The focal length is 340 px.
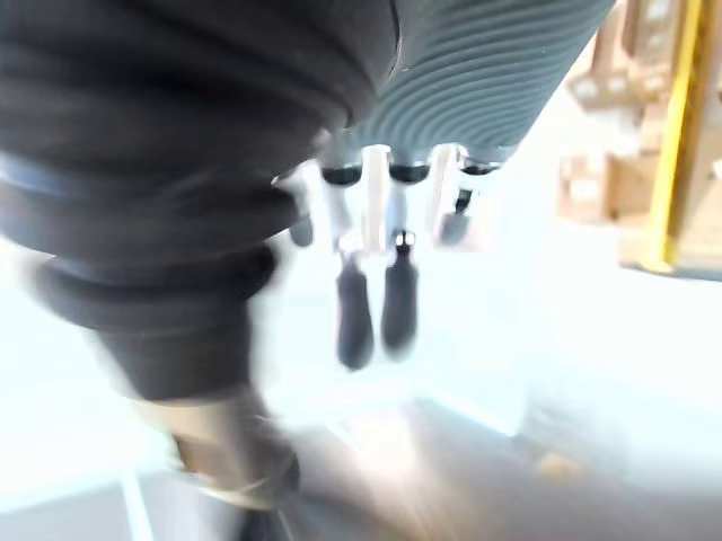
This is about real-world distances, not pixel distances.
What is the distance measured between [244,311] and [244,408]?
32 millimetres

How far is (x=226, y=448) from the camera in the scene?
9.8 centimetres

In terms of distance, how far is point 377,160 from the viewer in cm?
11.9

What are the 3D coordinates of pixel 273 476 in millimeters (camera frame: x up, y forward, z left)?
(-96, 171, 40)

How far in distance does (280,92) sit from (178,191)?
0.070 ft

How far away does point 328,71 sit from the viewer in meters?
0.05

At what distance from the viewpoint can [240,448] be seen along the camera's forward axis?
100 mm

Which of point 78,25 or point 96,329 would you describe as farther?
point 96,329

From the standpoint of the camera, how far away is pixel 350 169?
11.6 cm

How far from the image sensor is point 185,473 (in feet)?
0.34

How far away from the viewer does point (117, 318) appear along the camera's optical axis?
6.2 centimetres

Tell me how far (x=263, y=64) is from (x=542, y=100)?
0.07 m

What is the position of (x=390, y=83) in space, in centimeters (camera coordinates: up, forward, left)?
(4.7, 8.0, -0.9)

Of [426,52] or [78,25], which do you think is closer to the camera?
[78,25]

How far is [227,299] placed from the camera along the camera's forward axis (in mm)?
69

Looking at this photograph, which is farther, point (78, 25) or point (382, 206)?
point (382, 206)

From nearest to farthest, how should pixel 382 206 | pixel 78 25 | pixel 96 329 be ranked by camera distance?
pixel 78 25 < pixel 96 329 < pixel 382 206

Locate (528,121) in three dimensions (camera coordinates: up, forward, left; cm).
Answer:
(4.5, 9.4, -4.8)

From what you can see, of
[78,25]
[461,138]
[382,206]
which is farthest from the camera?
[382,206]

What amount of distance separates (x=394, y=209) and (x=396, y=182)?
0.01 metres

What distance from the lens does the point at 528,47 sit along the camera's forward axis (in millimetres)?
72

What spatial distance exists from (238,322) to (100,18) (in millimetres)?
54
